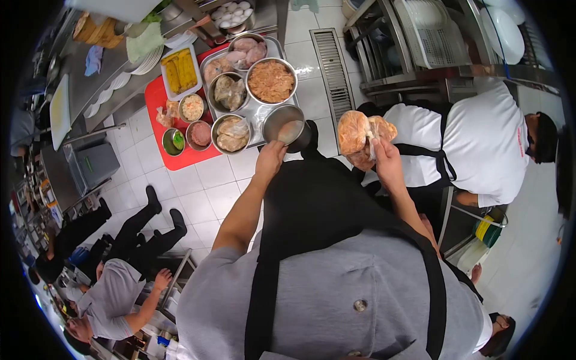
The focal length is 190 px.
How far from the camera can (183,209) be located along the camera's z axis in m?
1.469

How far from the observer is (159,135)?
0.731 m

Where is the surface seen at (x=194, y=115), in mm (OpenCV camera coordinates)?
(-391, -230, 657)

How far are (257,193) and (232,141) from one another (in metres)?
0.271

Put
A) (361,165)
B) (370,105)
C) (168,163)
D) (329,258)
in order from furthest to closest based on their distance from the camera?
(370,105) → (168,163) → (361,165) → (329,258)

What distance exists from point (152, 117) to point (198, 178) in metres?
0.774

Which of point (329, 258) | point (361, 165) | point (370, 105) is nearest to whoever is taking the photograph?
point (329, 258)

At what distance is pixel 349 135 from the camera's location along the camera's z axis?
1.367ft

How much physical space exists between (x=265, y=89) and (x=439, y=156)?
0.599m

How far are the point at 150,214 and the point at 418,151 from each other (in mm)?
2080

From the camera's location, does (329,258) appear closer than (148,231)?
Yes

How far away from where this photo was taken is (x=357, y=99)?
125.2 cm

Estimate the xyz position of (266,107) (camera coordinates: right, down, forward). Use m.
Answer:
(-0.098, -0.267, 0.733)

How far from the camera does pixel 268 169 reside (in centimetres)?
55.4

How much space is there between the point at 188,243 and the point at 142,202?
2.024ft

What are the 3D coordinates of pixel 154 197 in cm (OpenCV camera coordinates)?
(-129.3, 24.3, 138.8)

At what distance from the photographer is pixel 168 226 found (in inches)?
58.14

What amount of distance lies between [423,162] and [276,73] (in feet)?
1.836

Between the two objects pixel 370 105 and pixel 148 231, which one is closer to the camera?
pixel 370 105

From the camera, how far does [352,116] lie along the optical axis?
16.42 inches

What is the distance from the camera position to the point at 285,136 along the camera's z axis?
2.375ft

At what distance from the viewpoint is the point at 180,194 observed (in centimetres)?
141.8

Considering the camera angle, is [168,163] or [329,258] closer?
[329,258]
